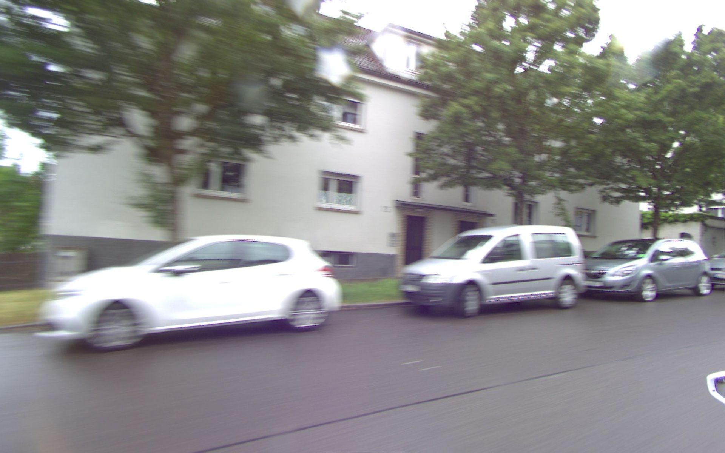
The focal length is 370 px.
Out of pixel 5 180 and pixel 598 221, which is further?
pixel 598 221

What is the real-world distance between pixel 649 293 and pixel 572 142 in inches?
214

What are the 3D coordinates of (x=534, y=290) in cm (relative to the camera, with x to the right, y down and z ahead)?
(361, 126, 792)

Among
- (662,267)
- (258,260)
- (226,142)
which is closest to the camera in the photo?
(258,260)

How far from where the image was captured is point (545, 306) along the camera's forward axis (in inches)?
314

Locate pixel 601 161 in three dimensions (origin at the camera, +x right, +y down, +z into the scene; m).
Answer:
(8.65, -2.41, 13.63)

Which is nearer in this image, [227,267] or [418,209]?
[227,267]

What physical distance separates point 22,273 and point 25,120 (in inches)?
205

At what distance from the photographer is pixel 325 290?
601 centimetres

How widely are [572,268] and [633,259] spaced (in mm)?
2438

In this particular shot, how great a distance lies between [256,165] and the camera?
11693mm

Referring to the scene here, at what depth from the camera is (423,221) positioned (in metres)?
14.3

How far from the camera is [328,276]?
20.3 feet

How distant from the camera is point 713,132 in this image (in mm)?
13726

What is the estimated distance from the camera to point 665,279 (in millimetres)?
9824

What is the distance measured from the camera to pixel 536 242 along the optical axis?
8385mm

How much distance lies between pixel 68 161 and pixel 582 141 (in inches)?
594

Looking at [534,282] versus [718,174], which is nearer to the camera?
[534,282]

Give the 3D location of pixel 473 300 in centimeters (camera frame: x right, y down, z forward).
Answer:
(211, 135, 729)

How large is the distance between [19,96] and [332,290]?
19.6 feet

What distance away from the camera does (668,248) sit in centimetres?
1029

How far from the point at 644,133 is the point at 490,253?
28.6 feet

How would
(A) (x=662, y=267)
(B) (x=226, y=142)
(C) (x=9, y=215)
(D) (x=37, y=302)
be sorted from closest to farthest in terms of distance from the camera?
(D) (x=37, y=302) < (B) (x=226, y=142) < (A) (x=662, y=267) < (C) (x=9, y=215)
